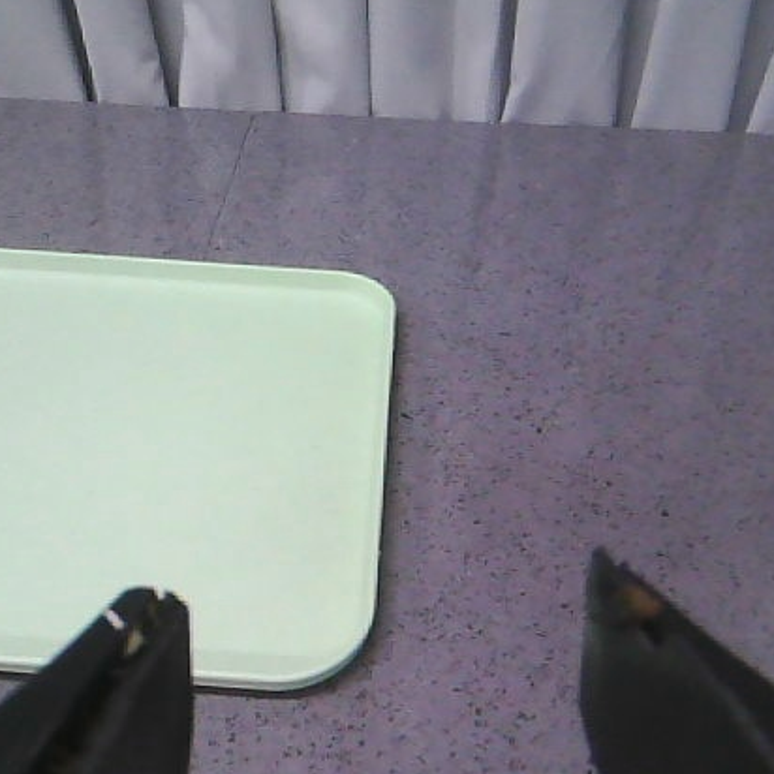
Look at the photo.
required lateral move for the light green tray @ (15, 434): left
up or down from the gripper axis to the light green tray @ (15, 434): down
